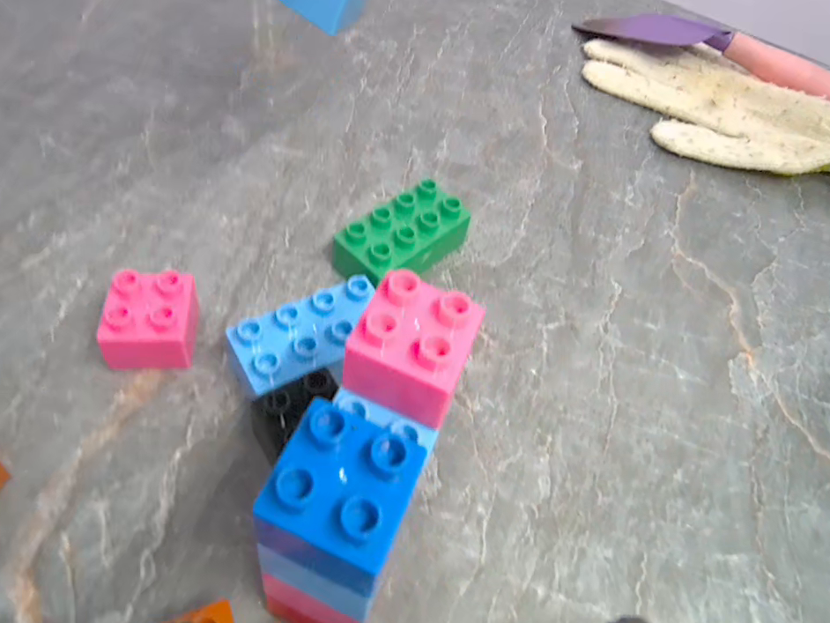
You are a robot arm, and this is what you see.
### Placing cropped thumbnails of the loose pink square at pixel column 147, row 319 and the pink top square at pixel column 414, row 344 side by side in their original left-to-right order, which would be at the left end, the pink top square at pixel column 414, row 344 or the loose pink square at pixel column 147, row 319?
The loose pink square.

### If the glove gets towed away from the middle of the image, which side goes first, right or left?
Right.

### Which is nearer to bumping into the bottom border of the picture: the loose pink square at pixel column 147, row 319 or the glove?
The loose pink square.

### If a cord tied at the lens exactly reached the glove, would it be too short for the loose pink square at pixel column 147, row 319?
No.

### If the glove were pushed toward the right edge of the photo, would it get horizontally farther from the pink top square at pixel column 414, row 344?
Yes.

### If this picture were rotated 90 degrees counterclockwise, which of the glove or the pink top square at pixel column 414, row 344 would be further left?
The glove.

